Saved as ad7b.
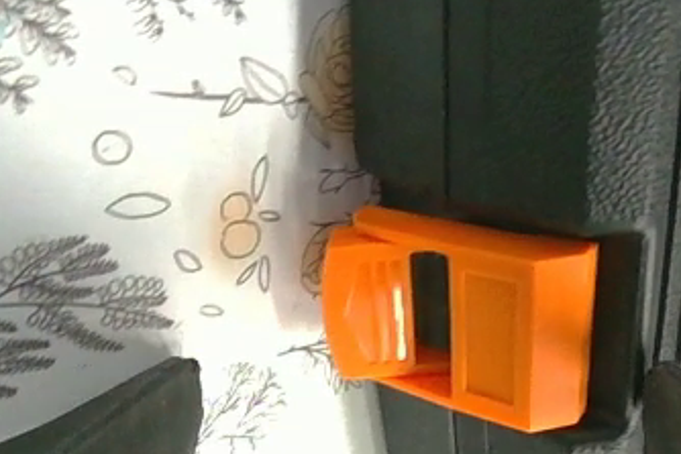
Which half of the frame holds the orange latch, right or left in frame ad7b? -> Right
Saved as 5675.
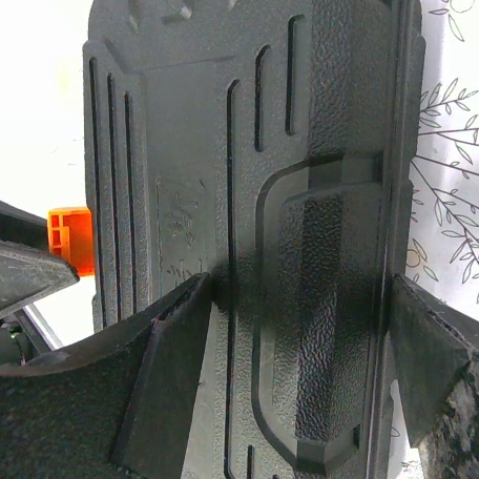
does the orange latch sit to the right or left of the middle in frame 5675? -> Left
